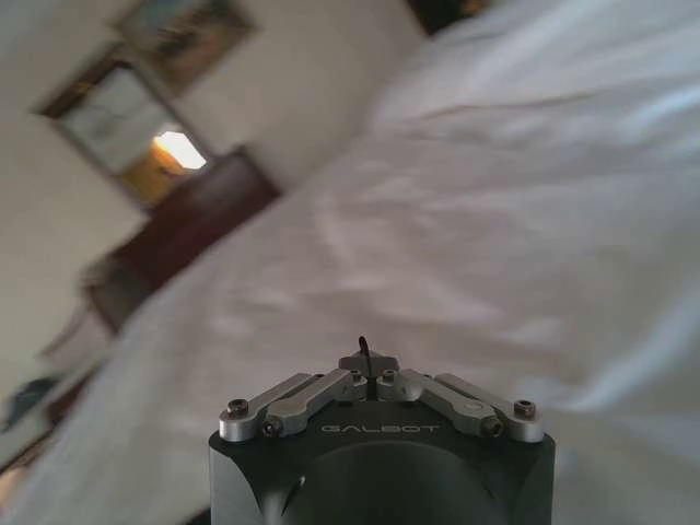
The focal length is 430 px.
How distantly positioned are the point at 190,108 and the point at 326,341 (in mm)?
3118

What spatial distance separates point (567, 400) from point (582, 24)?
0.460 meters

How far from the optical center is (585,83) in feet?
1.596

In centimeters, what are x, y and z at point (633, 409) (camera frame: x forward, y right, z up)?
(19.7, 13.3, -6.6)

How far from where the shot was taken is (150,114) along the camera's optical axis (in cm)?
303.3

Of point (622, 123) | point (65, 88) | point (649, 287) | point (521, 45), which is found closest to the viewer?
point (649, 287)

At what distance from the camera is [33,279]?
10.641 ft

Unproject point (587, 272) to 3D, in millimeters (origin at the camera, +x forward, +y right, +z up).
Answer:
(288, 164, -4)

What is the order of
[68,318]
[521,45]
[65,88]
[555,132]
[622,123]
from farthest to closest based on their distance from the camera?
[68,318] > [65,88] > [521,45] > [555,132] > [622,123]

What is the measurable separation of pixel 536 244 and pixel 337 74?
318.8cm

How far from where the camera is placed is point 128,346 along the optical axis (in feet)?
3.810

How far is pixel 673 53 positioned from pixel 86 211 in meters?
3.573

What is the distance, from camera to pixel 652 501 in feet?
0.550

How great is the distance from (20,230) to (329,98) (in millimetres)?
2491

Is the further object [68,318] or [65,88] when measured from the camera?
[68,318]

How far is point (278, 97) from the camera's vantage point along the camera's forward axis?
3.174m

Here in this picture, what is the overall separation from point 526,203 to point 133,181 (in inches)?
129.75

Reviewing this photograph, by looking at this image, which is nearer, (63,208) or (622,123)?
(622,123)

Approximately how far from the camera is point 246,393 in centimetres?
46.4

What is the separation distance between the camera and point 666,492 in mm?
167

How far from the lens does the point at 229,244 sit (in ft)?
4.293

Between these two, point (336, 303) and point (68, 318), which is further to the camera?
point (68, 318)

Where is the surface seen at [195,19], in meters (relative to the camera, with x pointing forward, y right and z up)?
(2.930, -1.036, 1.709)
